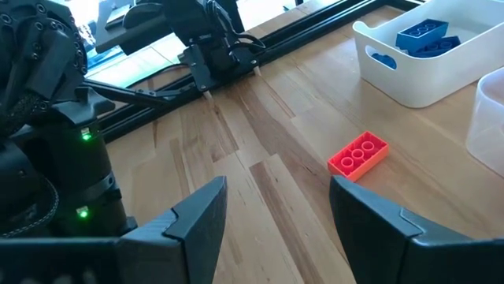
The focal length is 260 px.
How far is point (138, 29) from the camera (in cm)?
73.5
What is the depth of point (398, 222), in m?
0.066
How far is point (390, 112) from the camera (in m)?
0.345
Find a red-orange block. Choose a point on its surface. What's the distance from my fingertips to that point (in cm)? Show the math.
Where the fingertips would meet: at (282, 186), depth: about 10.9 cm
Red-orange block: at (366, 151), depth: about 29.2 cm
Forward = object depth - fingertip depth = 29.2 - 10.9 = 18.3 cm
Right of the fingertips: about 11.4 cm
Down from the fingertips: about -0.9 cm
Distance = sqrt(forward^2 + right^2 + down^2) = sqrt(18.3^2 + 11.4^2 + (-0.9)^2) = 21.6 cm
